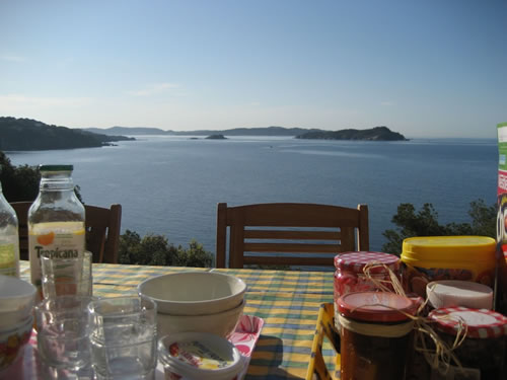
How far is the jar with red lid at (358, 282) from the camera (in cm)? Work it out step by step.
Edges: (338, 254), (338, 329)
True size ≈ 9.0 cm
Apparent size = 329 − 254 = 75 px
Focal length ≈ 440 px
Distance = focal length × true size / apparent size = 440 × 9.0 / 75 = 52.8 cm
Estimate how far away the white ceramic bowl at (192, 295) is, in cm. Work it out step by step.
Edges: (139, 292), (245, 292)
True size ≈ 16.2 cm
Apparent size = 245 − 139 = 106 px
Distance = focal length × true size / apparent size = 440 × 16.2 / 106 = 67.2 cm
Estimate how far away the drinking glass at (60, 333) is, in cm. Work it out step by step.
Edges: (69, 295), (69, 371)
True size ≈ 8.5 cm
Apparent size = 371 − 295 = 76 px
Distance = focal length × true size / apparent size = 440 × 8.5 / 76 = 49.2 cm
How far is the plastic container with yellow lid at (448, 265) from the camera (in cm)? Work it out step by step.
Edges: (400, 260), (495, 257)
True size ≈ 10.5 cm
Apparent size = √((495 − 400)² + (260 − 257)²) = 95 px
Distance = focal length × true size / apparent size = 440 × 10.5 / 95 = 48.6 cm
